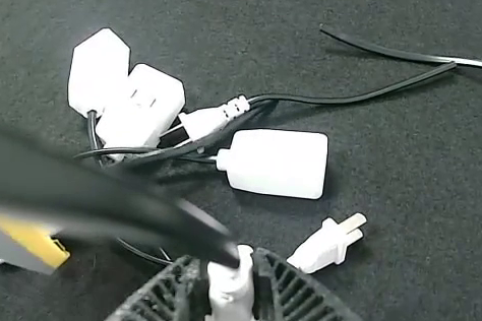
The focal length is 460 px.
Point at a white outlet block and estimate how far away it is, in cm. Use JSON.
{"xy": [275, 164], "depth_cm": 22.3}
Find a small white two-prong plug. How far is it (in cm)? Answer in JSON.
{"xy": [231, 302], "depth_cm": 12.0}
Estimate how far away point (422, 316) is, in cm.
20.1
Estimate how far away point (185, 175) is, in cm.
24.7
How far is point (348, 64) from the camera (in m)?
0.281
